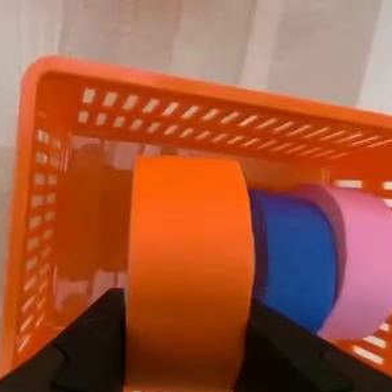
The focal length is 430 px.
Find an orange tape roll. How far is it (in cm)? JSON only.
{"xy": [189, 270], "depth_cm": 8.3}
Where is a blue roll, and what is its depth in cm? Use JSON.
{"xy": [289, 270], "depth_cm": 13.7}
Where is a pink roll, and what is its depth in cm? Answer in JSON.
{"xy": [366, 258], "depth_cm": 14.2}
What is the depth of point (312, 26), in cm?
19.4
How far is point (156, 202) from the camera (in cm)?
8.8
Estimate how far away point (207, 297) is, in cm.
8.3
